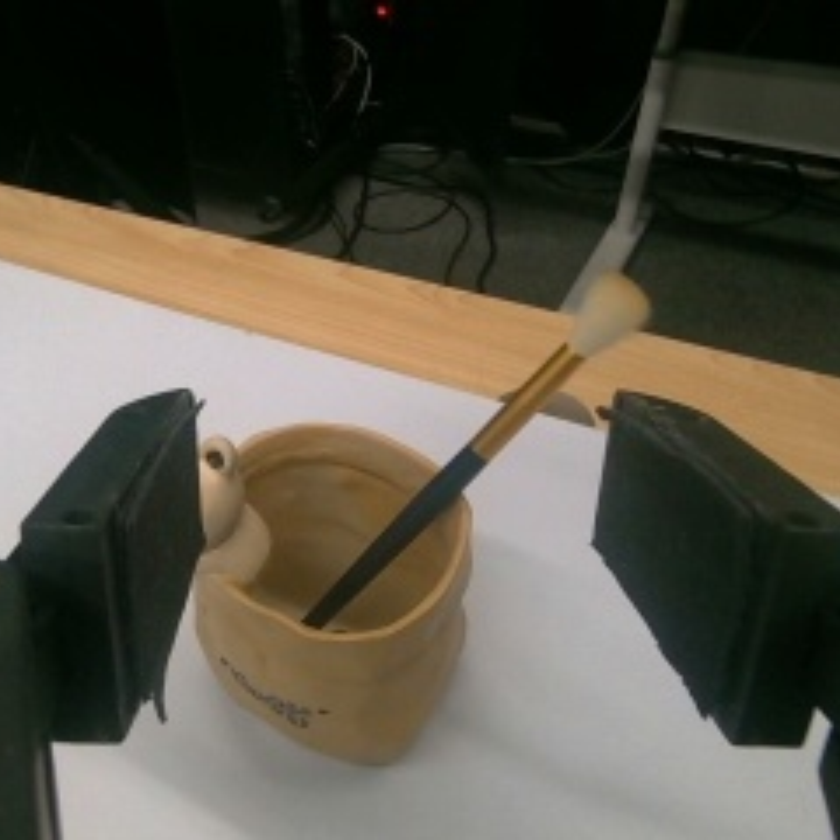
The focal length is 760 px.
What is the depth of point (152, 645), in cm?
8.0
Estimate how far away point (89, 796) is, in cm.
23.3
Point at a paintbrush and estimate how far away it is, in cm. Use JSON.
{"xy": [617, 306], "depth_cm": 16.9}
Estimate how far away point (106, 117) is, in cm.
148.3
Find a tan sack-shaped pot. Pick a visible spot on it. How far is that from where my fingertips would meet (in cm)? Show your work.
Where the fingertips would meet: pixel (394, 463), depth ≈ 11.2 cm
Tan sack-shaped pot: pixel (344, 684), depth ≈ 19.1 cm
Ahead = object depth - fingertip depth = 19.1 - 11.2 = 7.9 cm
Right of the fingertips ≈ -0.6 cm
Down from the fingertips ≈ 6.0 cm
Distance = √(ahead² + right² + down²) = √(7.9² + (-0.6)² + 6.0²) = 9.9 cm
